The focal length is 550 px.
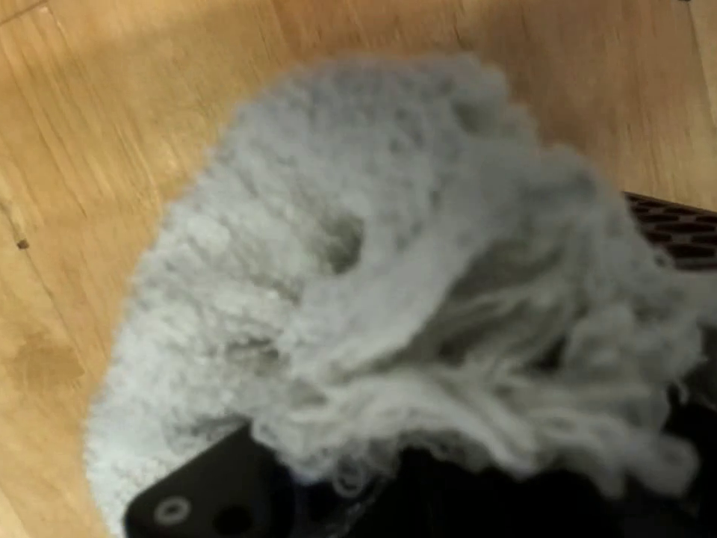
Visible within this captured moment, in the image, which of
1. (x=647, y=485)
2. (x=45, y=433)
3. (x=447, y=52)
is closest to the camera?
(x=647, y=485)

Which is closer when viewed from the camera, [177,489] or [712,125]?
[177,489]

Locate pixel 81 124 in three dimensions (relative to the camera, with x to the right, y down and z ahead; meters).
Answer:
(-0.122, -0.064, 0.238)

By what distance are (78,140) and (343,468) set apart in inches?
8.33

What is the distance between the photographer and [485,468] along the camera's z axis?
0.282 feet

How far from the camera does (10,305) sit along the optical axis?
0.853ft

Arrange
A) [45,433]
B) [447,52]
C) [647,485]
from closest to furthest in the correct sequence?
[647,485], [447,52], [45,433]

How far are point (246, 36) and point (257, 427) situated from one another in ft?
0.594

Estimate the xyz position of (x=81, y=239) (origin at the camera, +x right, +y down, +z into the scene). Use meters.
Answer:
(-0.129, -0.014, 0.251)

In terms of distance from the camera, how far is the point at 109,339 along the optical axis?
263 millimetres

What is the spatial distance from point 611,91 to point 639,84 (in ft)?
0.037

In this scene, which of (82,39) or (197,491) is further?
(82,39)

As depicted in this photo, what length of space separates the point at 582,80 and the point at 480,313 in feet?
0.576

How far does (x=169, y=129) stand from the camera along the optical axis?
0.779ft

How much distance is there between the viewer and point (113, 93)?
23.4cm

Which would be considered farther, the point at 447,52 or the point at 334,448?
the point at 447,52

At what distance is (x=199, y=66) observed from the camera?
231 mm

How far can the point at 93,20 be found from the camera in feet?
0.746

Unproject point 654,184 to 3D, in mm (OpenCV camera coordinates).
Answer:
(126, -36, 238)

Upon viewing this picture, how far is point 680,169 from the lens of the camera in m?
0.236

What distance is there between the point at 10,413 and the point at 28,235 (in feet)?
0.315

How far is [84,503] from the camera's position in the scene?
287 millimetres

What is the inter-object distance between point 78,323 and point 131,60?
0.126 meters
